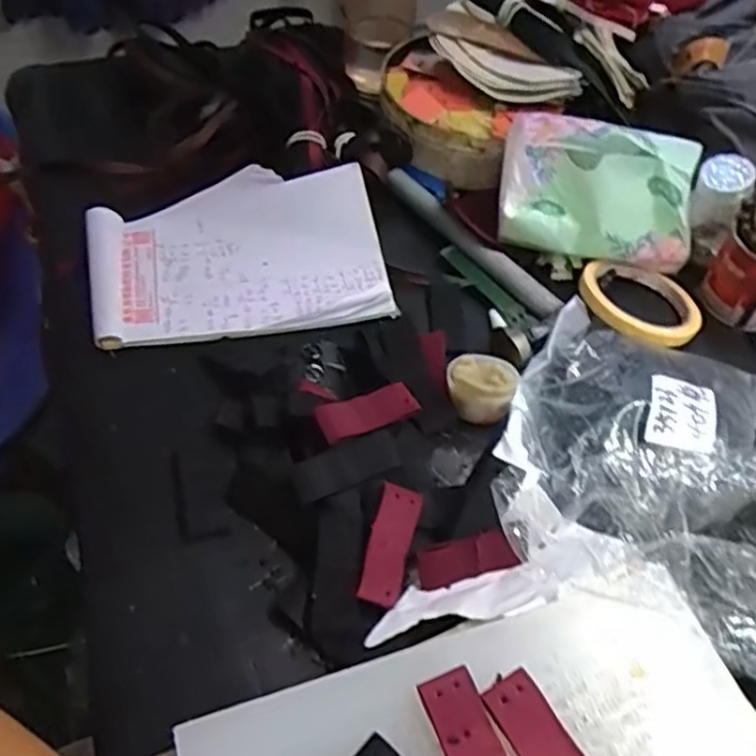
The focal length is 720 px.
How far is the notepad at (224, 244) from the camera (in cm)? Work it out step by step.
Edges: (89, 269), (379, 236)
True span ≈ 22.3 cm
Span in pixels = √((379 - 89)² + (269 - 236)²) = 292 px
Distance = focal length × true span / span in pixels = 720 × 22.3 / 292 = 55.0 cm
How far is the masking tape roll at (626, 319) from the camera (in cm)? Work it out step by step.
Edges: (579, 280), (702, 326)
True span ≈ 9.9 cm
Span in pixels = √((702 - 579)² + (326 - 280)²) = 131 px
Distance = focal length × true span / span in pixels = 720 × 9.9 / 131 = 54.4 cm
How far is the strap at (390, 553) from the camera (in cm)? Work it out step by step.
Edges: (404, 487), (375, 605)
True span ≈ 6.8 cm
Span in pixels = √((404 - 375)² + (605 - 487)²) = 122 px
Distance = focal length × true span / span in pixels = 720 × 6.8 / 122 = 40.1 cm
